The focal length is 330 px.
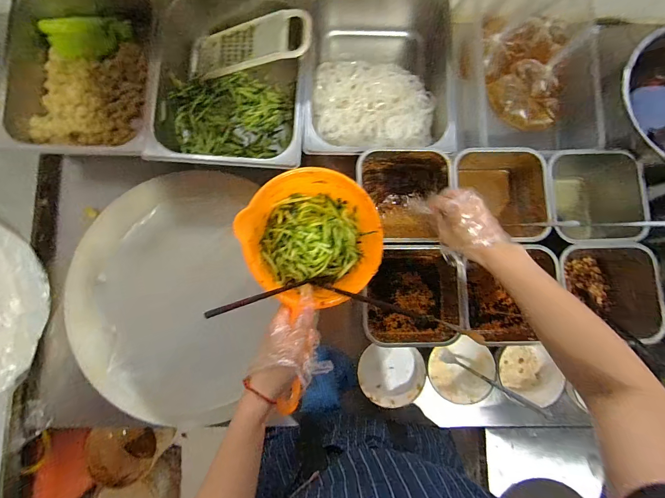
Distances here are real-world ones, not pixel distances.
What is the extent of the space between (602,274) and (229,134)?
29.33 inches

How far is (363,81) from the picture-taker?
60.5cm

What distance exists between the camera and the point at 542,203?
0.56 meters

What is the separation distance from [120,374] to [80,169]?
427mm

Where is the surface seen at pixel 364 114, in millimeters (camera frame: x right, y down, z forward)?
(60, -255, 629)

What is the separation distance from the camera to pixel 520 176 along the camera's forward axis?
59.5cm

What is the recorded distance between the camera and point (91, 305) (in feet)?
1.99

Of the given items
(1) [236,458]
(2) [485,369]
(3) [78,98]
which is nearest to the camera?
(1) [236,458]

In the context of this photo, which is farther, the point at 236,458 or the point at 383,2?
the point at 383,2

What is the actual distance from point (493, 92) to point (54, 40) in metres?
0.85

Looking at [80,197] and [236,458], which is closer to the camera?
[236,458]

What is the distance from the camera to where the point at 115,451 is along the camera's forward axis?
1046mm

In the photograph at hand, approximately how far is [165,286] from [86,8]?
1.726ft

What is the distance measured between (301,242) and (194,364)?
0.36 meters

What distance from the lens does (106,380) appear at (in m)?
0.59

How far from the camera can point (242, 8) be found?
0.64 metres

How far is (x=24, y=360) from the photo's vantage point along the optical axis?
1.904 ft

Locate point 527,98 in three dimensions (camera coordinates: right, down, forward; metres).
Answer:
(0.382, -0.295, 0.649)

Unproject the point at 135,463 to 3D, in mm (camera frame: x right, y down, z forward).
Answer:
(-654, 712, 1101)

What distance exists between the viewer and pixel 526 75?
63.6cm

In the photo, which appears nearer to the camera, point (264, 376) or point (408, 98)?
point (264, 376)

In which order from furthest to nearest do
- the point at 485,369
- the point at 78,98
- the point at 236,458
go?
the point at 78,98 → the point at 485,369 → the point at 236,458

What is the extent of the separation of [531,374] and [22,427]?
0.92 meters
